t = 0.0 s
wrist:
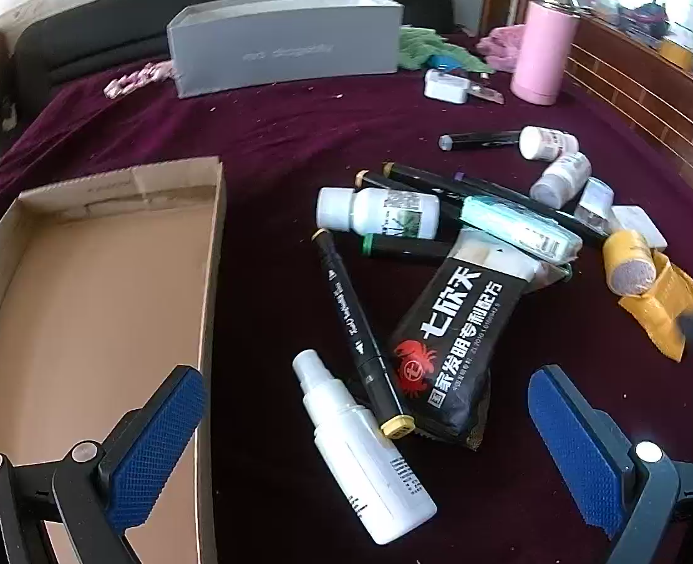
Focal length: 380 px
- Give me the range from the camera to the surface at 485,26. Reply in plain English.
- Looks like 129.7 cm.
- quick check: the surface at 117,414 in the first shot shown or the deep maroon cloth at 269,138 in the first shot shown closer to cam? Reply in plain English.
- The surface at 117,414 in the first shot shown is closest.
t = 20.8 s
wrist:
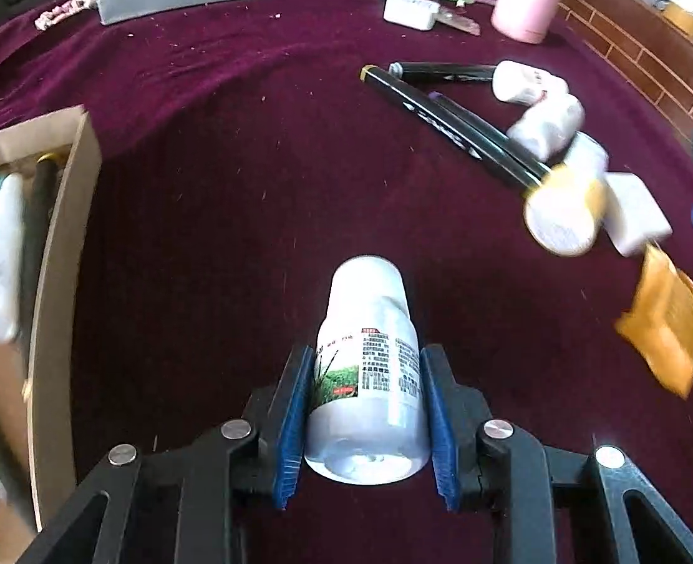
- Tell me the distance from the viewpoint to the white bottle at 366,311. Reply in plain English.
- The white bottle at 366,311 sits about 11.3 cm away.
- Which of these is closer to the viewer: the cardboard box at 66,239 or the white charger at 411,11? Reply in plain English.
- the cardboard box
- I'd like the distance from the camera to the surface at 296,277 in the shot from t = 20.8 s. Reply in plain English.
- Looks like 16.3 cm.
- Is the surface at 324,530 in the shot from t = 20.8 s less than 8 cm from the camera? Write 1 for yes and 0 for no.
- 0
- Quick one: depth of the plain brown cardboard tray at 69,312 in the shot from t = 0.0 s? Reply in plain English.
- About 20.4 cm.
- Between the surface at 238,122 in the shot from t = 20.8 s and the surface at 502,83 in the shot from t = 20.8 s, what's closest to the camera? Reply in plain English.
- It looks like the surface at 238,122 in the shot from t = 20.8 s is nearer.
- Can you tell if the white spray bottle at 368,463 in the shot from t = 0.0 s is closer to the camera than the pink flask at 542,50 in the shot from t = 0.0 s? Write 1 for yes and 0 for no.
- 1
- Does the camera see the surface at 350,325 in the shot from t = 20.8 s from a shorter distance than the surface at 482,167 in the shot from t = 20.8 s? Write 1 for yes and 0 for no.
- 1
